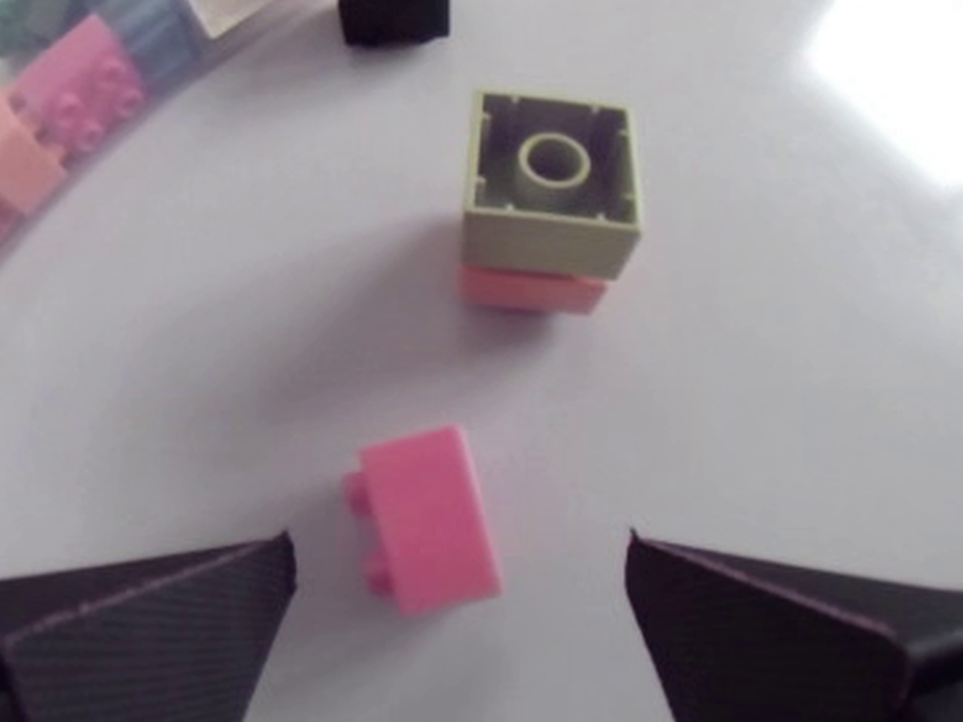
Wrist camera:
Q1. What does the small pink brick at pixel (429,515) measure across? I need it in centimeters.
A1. Around 2.1 centimetres.

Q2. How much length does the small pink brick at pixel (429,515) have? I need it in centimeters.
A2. Around 3.1 centimetres.

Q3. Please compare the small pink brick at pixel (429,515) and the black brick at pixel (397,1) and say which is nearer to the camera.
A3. The small pink brick.

